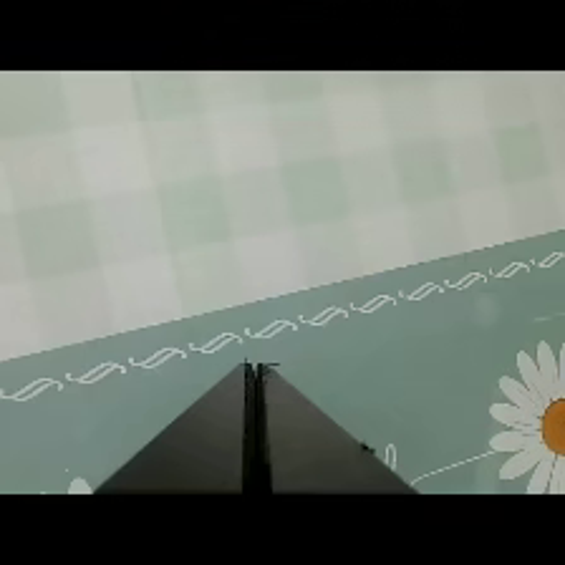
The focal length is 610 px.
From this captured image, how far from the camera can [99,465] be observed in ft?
1.083

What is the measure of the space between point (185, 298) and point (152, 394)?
0.187ft

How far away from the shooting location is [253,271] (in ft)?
1.180

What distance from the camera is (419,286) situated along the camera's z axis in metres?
0.389

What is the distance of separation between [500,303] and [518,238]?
0.047 m

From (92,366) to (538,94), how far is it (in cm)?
35.0

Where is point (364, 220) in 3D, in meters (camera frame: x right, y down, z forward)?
(0.064, -0.045, 0.381)

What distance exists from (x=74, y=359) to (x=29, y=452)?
0.054 m

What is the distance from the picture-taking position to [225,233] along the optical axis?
356mm

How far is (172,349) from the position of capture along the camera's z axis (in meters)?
0.344

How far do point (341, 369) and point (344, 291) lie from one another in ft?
0.158

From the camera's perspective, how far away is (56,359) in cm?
32.7

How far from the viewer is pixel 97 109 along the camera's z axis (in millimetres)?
340

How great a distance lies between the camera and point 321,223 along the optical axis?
37.3 centimetres

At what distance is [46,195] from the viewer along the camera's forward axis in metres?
0.331

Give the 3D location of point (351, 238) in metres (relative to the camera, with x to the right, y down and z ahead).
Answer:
(0.055, -0.034, 0.378)

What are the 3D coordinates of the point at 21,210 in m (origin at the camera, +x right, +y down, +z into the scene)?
(-0.130, -0.044, 0.327)

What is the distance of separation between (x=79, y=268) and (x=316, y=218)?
0.143m
